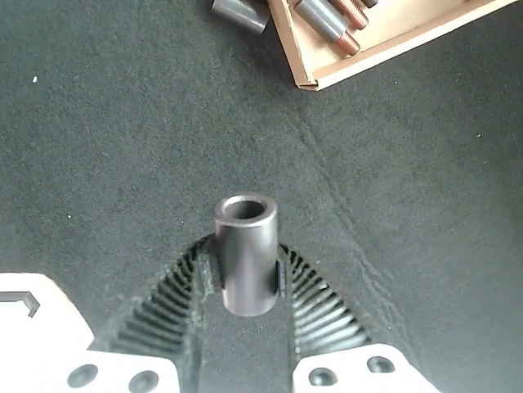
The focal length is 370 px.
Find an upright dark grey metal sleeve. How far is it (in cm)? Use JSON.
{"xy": [246, 237], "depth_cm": 11.2}
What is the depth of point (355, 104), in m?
0.307
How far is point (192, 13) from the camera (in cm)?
25.7
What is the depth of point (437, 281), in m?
0.372
